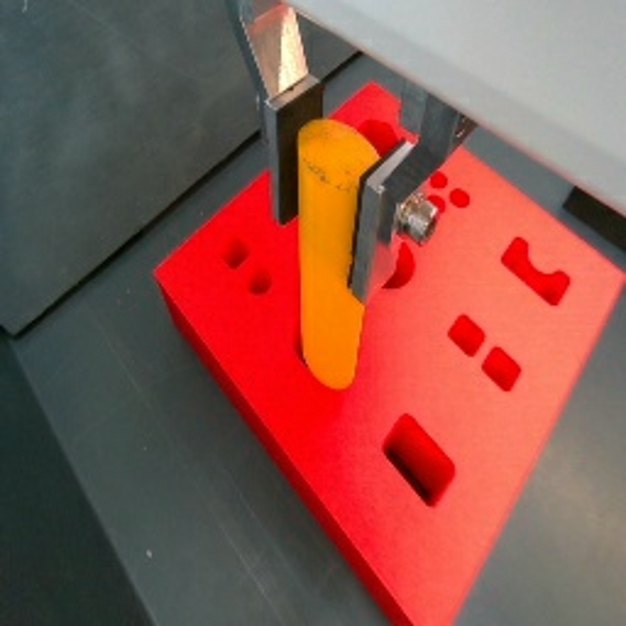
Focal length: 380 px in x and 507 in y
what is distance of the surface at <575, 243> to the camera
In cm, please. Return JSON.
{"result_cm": 27.0}
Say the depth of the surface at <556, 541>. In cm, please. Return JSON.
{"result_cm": 23.8}
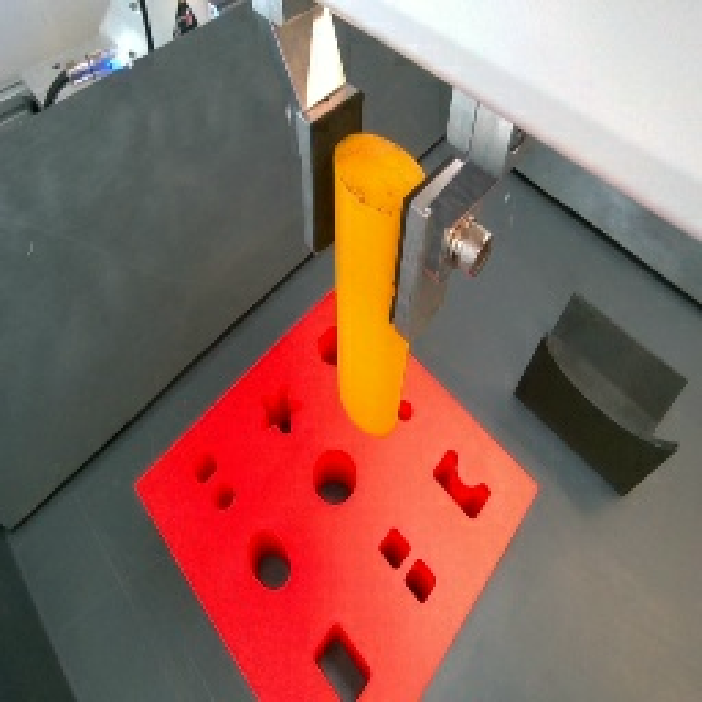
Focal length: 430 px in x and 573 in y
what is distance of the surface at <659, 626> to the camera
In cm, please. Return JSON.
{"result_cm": 34.8}
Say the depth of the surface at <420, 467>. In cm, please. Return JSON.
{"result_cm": 34.9}
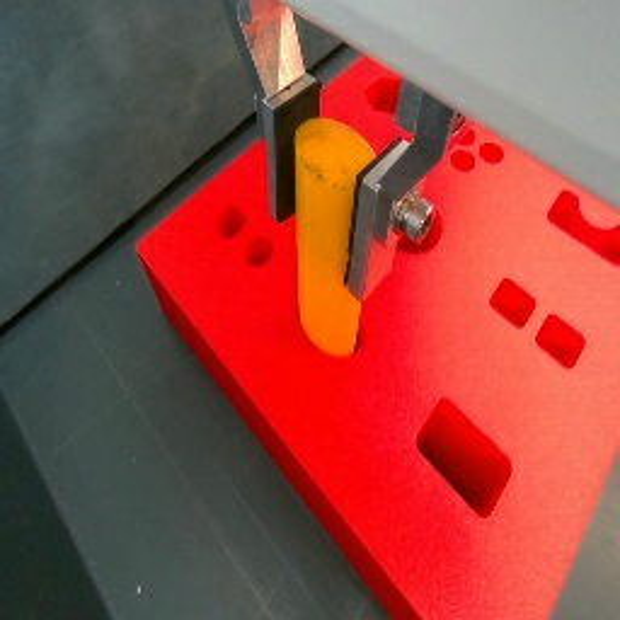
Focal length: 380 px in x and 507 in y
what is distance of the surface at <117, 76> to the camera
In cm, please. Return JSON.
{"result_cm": 28.0}
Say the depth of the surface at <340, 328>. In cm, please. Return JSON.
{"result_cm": 17.0}
